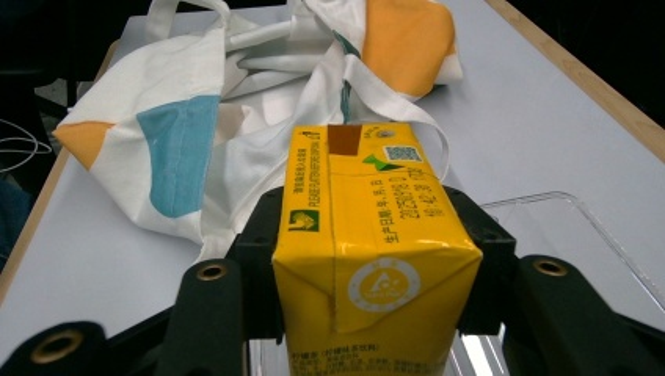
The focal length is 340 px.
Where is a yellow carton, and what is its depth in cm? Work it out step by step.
Location: (377, 259)
Edges: (276, 249), (477, 249)
Span in pixels = 477 − 276 = 201 px
Actual span ≈ 4.1 cm
Depth = focal length × actual span ÷ span in pixels = 340 × 4.1 ÷ 201 = 6.9 cm
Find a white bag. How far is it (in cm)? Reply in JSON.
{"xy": [176, 129], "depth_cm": 22.9}
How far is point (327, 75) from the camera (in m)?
0.290
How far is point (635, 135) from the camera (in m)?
0.330
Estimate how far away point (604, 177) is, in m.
0.276
